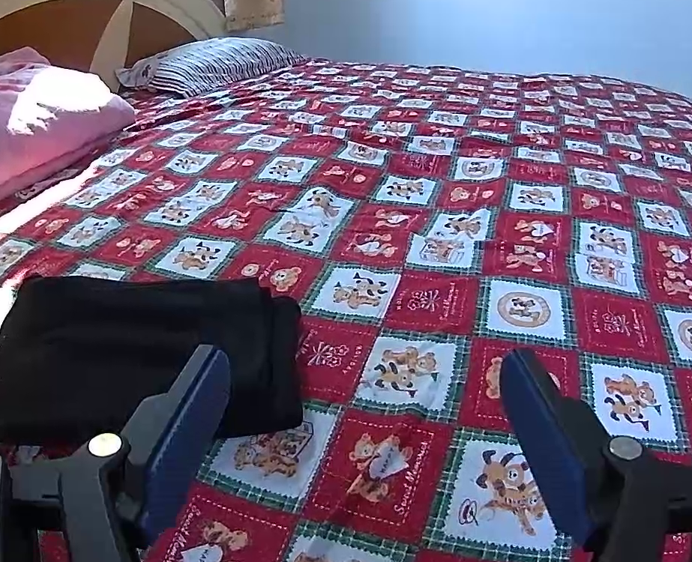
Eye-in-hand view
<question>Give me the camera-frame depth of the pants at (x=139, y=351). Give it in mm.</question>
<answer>362 mm</answer>
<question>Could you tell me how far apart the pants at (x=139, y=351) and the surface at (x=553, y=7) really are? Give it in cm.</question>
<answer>235.7 cm</answer>
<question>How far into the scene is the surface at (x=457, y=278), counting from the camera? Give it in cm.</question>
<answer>47.6 cm</answer>
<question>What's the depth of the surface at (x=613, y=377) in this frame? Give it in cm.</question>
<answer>33.8 cm</answer>
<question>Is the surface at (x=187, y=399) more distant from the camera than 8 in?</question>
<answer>No</answer>
